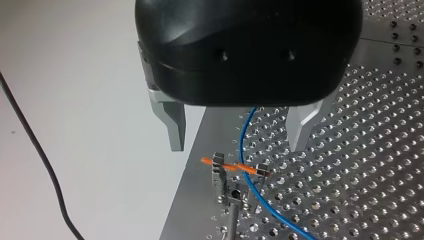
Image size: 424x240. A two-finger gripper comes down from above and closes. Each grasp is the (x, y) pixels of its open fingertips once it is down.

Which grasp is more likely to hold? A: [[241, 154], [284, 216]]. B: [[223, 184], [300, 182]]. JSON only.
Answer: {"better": "A", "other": "finger_hits_object"}

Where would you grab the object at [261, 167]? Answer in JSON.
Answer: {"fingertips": [[197, 177], [282, 188]]}

